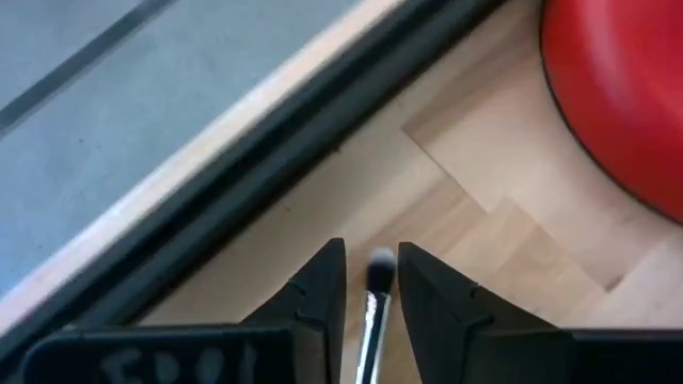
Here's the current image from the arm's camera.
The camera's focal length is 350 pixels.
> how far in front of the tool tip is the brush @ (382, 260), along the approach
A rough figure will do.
I'd say 0.01m.
